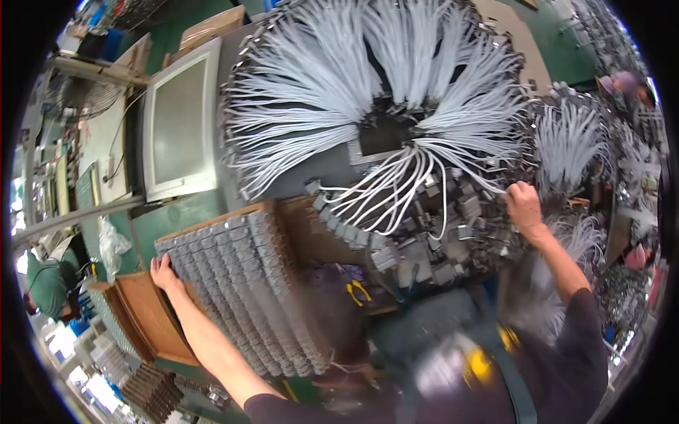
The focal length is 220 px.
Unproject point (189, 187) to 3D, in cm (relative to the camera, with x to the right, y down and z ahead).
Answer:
(-48.7, -6.9, 55.9)

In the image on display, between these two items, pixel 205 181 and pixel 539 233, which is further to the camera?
pixel 205 181

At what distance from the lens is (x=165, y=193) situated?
1.856ft

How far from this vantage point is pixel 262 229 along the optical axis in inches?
16.70

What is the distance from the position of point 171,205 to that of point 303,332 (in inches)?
22.60

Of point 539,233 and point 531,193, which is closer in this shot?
point 539,233

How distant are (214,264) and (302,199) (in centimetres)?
27.9

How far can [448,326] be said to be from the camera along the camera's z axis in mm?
359

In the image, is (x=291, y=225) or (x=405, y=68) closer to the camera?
(x=405, y=68)

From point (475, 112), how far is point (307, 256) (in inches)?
22.13

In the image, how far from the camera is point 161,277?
394 mm

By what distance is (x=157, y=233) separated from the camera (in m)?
0.571

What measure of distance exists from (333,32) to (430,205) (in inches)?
18.98

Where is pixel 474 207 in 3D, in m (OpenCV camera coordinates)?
(0.322, -0.005, 0.474)

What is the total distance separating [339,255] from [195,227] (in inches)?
15.40

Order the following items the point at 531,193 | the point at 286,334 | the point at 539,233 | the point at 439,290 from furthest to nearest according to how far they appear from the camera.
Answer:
the point at 439,290 → the point at 286,334 → the point at 531,193 → the point at 539,233

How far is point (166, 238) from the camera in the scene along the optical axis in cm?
44.2

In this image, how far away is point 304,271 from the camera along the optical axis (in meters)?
0.550

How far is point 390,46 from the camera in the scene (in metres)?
0.384

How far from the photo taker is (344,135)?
0.500m

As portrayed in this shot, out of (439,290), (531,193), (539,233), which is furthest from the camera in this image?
(439,290)

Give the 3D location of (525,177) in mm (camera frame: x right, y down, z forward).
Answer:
(562, -101, 499)

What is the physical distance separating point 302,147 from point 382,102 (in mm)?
264
